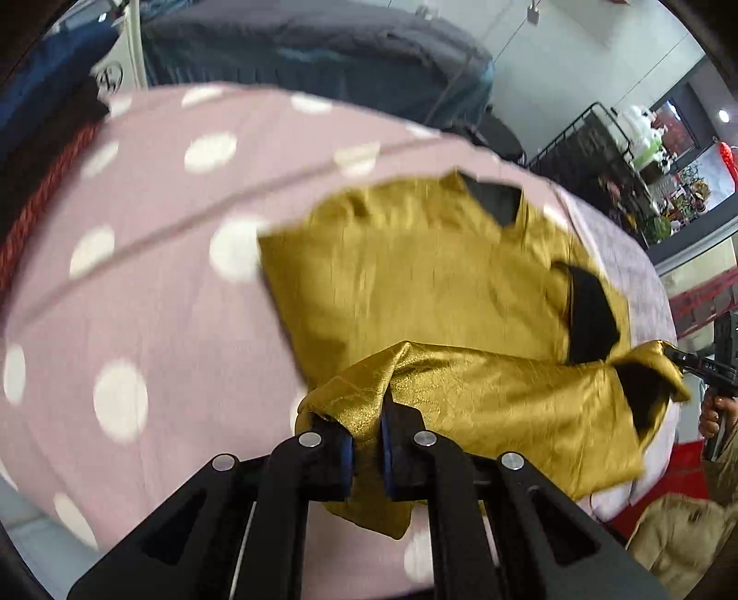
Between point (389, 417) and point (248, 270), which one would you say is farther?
point (248, 270)

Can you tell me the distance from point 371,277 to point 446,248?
0.323ft

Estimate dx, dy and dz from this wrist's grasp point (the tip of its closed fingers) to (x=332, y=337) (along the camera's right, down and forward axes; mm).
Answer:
(-27, -13, 90)

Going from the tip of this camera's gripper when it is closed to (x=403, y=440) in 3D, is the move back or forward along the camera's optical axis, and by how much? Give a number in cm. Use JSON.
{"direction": "back", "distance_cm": 4.9}

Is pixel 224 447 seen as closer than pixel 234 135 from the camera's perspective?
Yes

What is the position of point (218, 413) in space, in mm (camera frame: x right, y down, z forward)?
(-129, 91, 213)

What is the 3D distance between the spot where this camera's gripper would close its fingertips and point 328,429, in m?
0.044

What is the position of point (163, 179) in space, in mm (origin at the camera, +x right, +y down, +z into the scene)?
(-252, -160, 260)

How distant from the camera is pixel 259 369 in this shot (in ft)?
0.783

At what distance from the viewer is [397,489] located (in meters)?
0.065

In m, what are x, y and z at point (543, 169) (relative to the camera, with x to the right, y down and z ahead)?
(0.909, -0.723, 1.139)

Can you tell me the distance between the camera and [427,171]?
0.379m

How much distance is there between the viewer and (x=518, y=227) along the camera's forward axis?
34.3 centimetres

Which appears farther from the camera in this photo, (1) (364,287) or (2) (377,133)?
(2) (377,133)

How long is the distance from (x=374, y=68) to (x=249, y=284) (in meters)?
0.835

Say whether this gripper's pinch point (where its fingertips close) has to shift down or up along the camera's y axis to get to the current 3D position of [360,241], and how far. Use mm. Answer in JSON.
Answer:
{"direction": "up", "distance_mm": 96}

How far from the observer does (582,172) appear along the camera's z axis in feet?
2.738

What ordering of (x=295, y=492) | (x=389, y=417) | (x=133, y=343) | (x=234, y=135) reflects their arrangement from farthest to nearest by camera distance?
(x=234, y=135) → (x=133, y=343) → (x=389, y=417) → (x=295, y=492)

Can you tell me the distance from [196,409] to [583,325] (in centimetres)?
44.1

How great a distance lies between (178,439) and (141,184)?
0.982 feet

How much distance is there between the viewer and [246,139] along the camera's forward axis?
0.314 meters

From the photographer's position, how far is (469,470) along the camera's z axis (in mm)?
66

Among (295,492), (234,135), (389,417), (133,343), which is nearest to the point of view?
(295,492)

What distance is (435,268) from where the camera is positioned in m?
0.276

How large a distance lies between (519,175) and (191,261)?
0.569 meters

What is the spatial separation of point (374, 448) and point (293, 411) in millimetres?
161

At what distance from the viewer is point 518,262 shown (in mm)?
309
